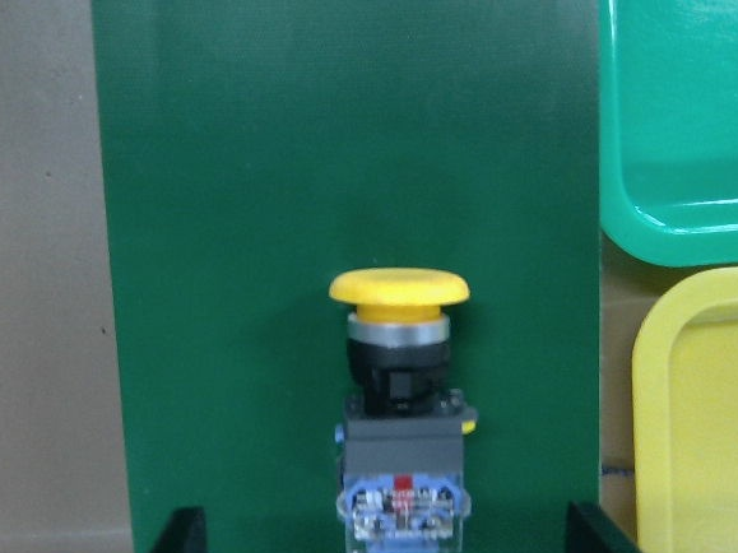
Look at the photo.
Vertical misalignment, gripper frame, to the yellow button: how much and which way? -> Roughly 2.5 inches up.
